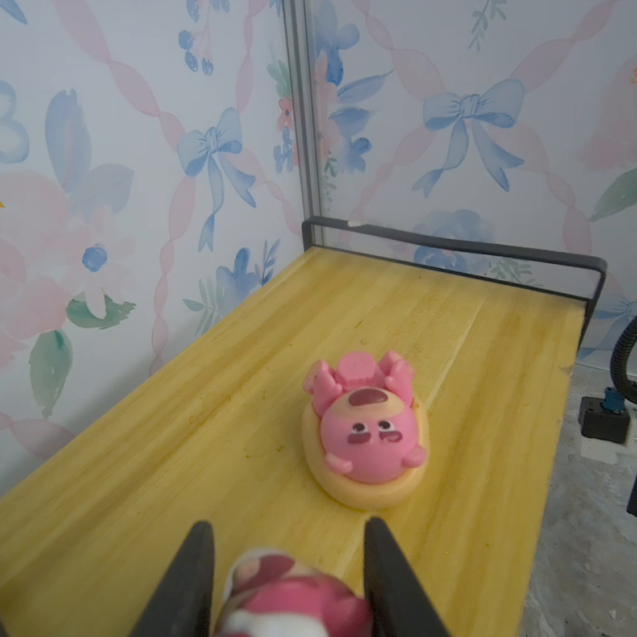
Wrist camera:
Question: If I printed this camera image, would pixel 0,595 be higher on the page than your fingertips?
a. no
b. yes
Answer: a

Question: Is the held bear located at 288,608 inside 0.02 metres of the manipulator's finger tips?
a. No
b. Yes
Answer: a

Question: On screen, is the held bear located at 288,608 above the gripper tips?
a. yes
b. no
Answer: b

